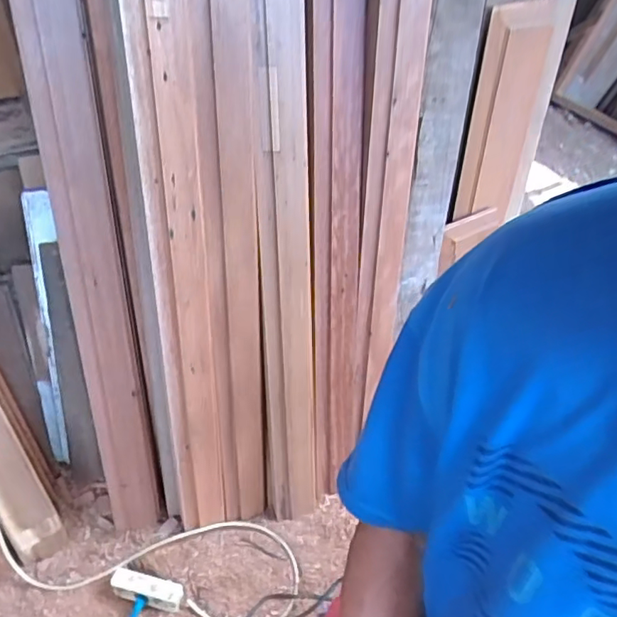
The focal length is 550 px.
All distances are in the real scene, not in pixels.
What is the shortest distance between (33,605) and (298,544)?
60.4 centimetres

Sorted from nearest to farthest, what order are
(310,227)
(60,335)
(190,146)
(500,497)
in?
1. (500,497)
2. (190,146)
3. (310,227)
4. (60,335)

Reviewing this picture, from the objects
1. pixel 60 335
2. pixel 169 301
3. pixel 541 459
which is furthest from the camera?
pixel 60 335

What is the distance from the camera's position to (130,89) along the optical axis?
84.4 centimetres

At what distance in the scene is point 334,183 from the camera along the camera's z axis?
1109 millimetres

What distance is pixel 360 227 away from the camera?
1164 millimetres

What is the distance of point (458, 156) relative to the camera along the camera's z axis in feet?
4.11

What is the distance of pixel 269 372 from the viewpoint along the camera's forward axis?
1.24m

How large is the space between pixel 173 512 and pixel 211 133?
36.33 inches

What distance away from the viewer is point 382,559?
45.9 cm

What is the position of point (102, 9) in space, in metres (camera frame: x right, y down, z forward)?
(-0.292, -0.424, 0.777)

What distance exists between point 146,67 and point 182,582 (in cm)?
108.3

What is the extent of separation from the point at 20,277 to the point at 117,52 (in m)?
0.78

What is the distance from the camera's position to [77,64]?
0.88m

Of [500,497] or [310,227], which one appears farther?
[310,227]

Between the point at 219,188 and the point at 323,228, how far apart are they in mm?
255

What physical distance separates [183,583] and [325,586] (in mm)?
328

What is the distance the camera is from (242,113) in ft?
3.20

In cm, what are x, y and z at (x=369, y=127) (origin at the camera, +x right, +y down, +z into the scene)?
(12.4, -36.6, 111.1)

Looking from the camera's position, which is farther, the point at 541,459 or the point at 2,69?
the point at 2,69

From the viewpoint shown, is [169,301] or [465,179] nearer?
[169,301]

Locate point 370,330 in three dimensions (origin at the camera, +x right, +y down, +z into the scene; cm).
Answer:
(15.0, 5.4, 132.4)

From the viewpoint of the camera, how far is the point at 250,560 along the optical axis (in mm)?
1322
